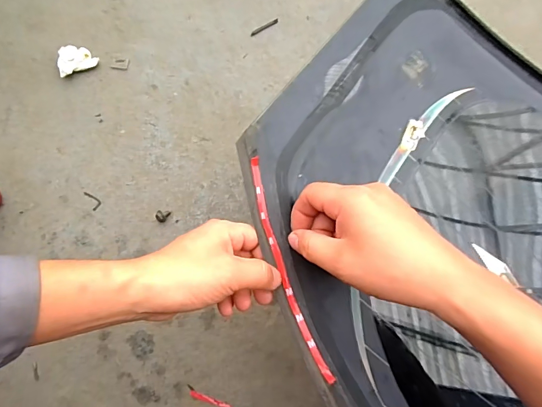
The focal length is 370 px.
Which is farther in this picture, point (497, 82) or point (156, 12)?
point (156, 12)

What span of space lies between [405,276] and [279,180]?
0.13 meters

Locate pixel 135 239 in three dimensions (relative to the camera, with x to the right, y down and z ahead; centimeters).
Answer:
(-21.0, 5.6, 54.7)

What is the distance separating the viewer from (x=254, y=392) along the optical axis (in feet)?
1.74

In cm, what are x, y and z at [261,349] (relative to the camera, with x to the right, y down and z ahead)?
(-1.8, 20.9, 54.6)

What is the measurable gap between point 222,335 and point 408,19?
17.89 inches

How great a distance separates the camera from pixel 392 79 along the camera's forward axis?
0.39m

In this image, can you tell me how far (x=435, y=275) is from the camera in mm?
249

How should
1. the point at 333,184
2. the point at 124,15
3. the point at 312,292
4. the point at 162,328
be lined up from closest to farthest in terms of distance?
the point at 333,184, the point at 312,292, the point at 162,328, the point at 124,15

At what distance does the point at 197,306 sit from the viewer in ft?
0.86

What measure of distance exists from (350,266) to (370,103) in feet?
0.60

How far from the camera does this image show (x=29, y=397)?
46.8 centimetres

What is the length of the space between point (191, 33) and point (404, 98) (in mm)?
443

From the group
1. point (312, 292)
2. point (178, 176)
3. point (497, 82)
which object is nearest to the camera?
point (312, 292)

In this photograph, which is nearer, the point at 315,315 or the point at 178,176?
the point at 315,315

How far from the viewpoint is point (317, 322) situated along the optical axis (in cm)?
32.0

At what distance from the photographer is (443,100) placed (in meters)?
0.41

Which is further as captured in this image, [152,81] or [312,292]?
[152,81]

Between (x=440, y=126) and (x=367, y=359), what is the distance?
23.2 cm

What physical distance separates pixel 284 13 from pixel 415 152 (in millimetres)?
474

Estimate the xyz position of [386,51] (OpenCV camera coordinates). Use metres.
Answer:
(0.110, -0.152, 0.391)

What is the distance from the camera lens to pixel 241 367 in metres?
0.54

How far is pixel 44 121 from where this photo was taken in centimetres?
57.3
